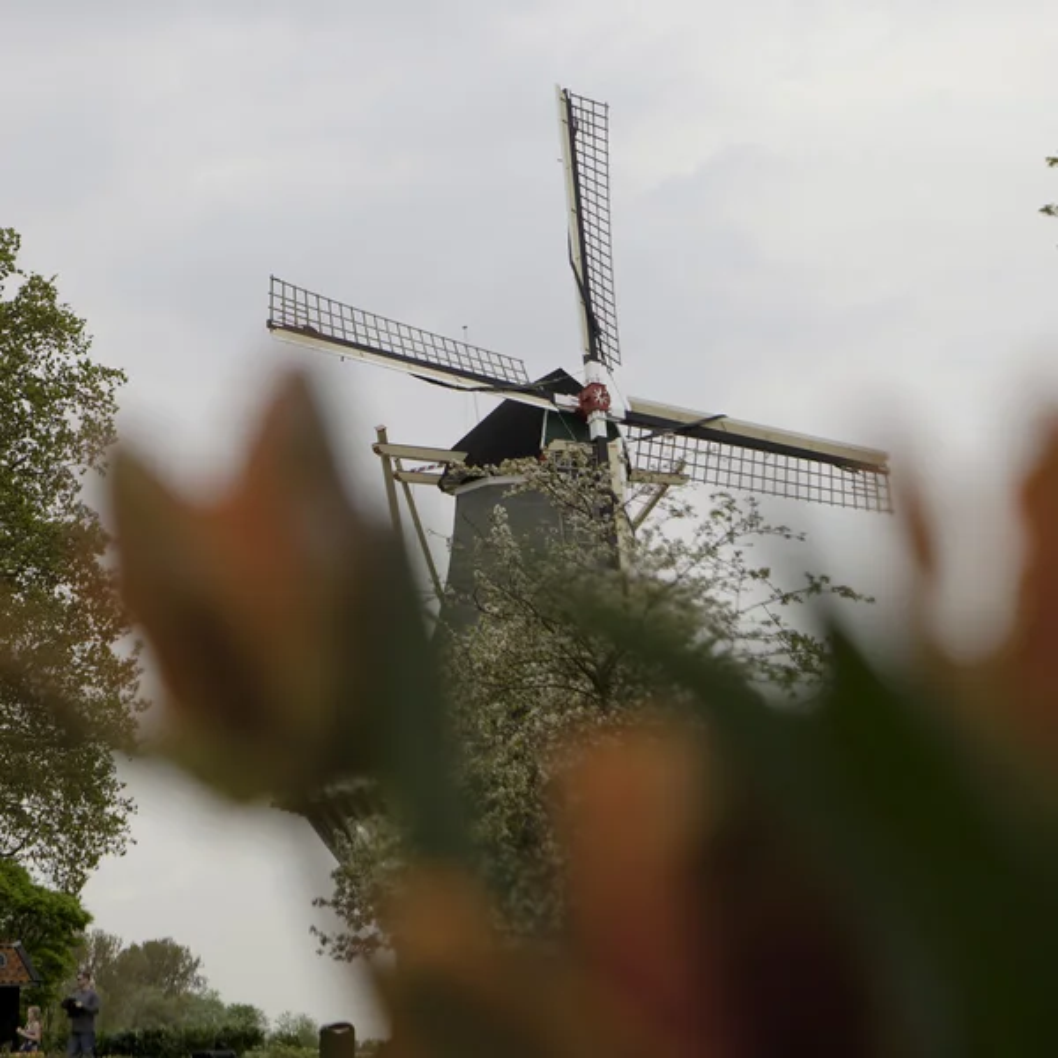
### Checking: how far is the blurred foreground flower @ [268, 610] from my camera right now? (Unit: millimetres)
The blurred foreground flower @ [268, 610] sits about 300 millimetres away.

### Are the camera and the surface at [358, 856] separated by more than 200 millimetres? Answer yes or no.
Yes

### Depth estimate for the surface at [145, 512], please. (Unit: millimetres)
Its depth is about 296 millimetres.

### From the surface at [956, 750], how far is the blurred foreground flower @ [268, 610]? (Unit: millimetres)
Straight line: 102 millimetres.

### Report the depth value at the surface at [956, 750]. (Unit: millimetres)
Its depth is about 294 millimetres.

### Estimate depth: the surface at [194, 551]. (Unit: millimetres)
The depth is 294 millimetres.

